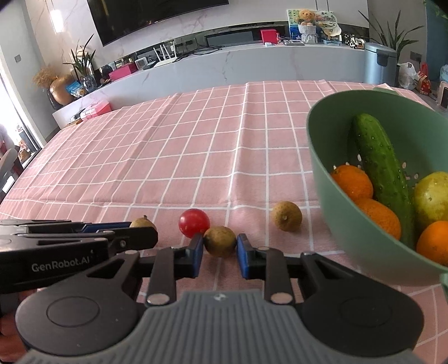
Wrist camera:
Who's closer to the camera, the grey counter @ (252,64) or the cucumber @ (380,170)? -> When the grey counter @ (252,64) and the cucumber @ (380,170) are compared by distance to the camera, the closer is the cucumber.
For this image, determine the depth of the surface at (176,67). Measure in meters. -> The surface at (176,67) sits 1.389 m from the camera.
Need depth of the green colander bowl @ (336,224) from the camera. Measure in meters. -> In this image, the depth of the green colander bowl @ (336,224) is roughly 0.110 m.
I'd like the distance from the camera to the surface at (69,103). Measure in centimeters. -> Relative to the camera, the surface at (69,103) sits at a depth of 170.3 cm.
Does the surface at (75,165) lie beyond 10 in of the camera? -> yes
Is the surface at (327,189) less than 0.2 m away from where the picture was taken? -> yes
